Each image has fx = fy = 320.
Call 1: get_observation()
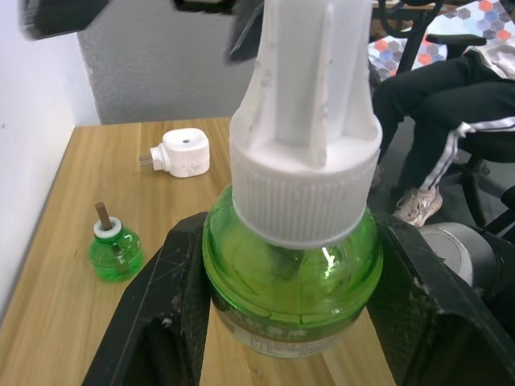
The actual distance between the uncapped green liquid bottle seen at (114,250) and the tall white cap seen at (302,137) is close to 230 mm.
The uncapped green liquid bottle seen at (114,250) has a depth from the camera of 246 mm.
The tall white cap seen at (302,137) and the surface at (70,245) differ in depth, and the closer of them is the tall white cap seen at (302,137).
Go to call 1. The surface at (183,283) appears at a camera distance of 61 mm.
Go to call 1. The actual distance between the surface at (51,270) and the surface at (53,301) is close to 33 mm.
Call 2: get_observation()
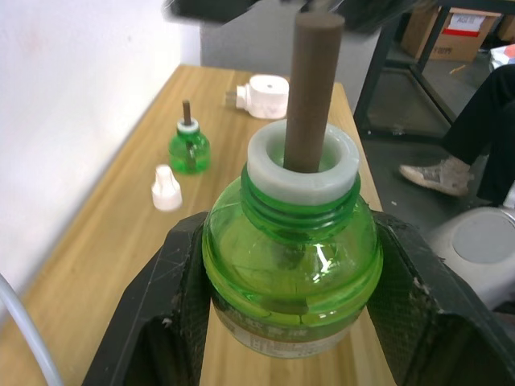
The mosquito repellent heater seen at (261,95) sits 414 mm from the camera.
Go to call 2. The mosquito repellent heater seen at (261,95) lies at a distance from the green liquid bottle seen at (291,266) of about 376 mm.
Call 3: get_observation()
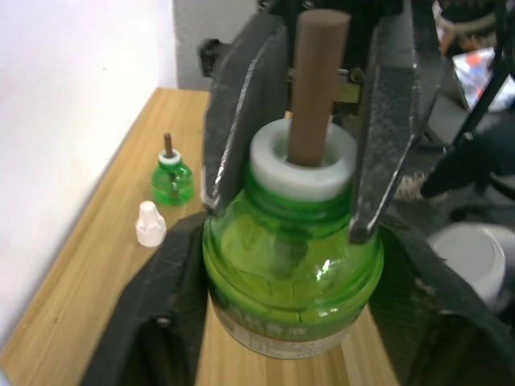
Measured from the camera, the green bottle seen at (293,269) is 64 mm away.
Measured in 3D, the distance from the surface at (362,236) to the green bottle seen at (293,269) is 16 mm.
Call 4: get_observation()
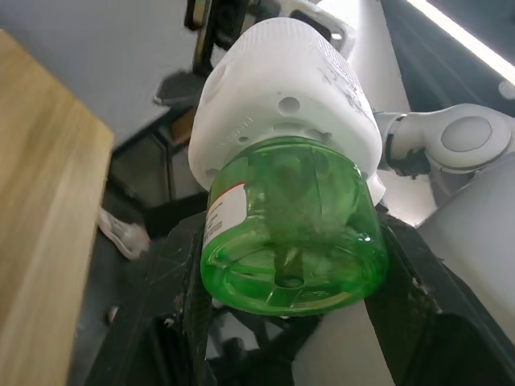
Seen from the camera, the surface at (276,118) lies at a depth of 83 mm.
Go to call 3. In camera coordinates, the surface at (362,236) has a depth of 65 mm.
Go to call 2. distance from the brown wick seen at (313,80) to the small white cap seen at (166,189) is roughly 246 mm
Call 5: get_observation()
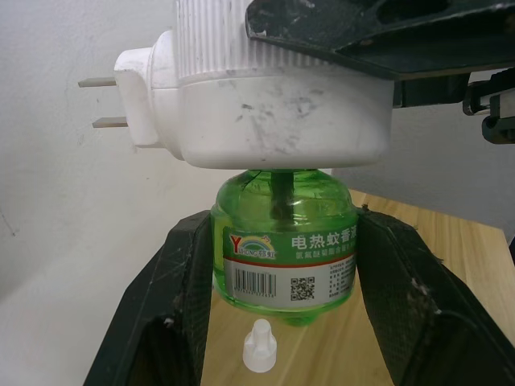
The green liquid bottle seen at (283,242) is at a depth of 78 mm.
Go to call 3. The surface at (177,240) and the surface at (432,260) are 55 mm apart.
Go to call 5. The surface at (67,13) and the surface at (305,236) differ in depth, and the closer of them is the surface at (305,236).
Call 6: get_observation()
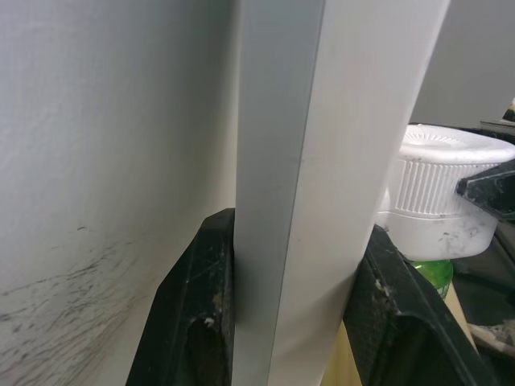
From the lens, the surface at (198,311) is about 58 mm away.
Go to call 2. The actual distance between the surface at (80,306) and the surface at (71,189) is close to 106 mm.
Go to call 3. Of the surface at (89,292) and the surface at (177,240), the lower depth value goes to the surface at (177,240).
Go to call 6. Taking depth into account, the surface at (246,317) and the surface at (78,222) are 48 mm apart.
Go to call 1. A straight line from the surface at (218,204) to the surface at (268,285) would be 22 mm long.
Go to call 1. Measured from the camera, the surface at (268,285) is 63 mm away.
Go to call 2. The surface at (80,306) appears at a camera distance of 219 mm.
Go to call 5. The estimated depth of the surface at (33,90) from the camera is 192 mm.
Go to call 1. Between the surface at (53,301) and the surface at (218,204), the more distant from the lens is the surface at (53,301).
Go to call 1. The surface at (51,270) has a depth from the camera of 278 mm.
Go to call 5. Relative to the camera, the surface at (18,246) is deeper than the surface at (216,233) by 117 mm.
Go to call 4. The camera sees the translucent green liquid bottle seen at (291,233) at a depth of 60 mm.
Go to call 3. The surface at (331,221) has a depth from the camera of 62 mm.
